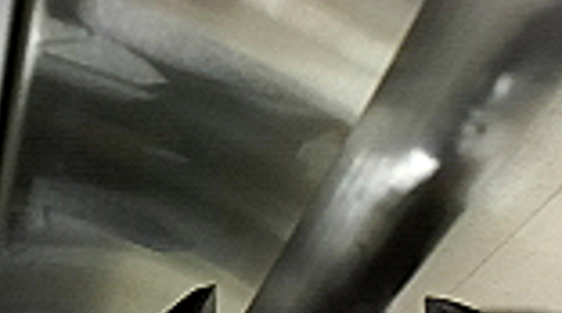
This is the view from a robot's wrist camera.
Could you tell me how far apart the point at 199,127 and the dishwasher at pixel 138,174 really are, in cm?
~5.4 cm

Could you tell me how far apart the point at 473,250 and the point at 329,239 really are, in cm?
~76.5 cm

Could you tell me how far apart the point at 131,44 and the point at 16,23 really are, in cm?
~5.1 cm

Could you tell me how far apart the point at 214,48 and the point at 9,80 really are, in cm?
~10.7 cm

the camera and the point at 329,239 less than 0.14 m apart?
no

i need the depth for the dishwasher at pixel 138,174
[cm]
~20.7 cm

